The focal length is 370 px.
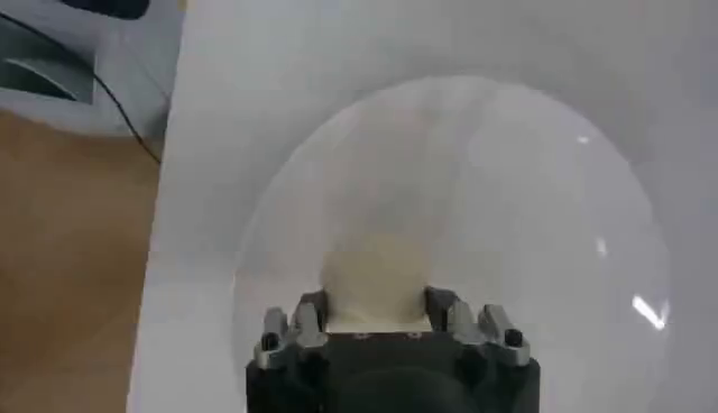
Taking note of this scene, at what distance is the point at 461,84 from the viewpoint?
238 mm

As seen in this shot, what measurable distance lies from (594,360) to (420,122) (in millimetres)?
224

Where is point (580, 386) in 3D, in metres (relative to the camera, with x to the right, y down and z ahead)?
(0.167, 0.133, 0.276)

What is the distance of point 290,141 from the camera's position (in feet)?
0.824

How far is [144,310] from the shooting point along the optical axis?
24.2 cm

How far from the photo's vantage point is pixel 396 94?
23.5 cm

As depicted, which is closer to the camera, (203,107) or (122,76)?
(203,107)

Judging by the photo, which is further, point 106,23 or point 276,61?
point 106,23

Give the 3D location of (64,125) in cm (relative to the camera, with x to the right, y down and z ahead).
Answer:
(-59.0, -17.2, 71.7)

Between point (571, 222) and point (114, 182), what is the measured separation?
1.043m

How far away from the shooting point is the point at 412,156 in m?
0.248

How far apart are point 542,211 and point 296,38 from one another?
21.4 cm

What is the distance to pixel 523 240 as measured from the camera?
269 millimetres

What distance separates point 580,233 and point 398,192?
0.469 feet

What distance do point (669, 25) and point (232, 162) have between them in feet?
1.161

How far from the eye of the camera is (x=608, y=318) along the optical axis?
276 millimetres

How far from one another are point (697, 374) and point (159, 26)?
92.0cm

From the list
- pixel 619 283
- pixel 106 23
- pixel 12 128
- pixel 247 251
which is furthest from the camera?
pixel 12 128

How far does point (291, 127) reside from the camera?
9.88 inches

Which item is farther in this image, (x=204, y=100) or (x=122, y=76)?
(x=122, y=76)

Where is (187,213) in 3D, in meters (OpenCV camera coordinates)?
(-0.116, 0.001, 0.244)

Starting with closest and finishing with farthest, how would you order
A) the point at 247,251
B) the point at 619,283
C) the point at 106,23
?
the point at 247,251 → the point at 619,283 → the point at 106,23

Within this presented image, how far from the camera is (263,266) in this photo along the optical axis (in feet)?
0.766
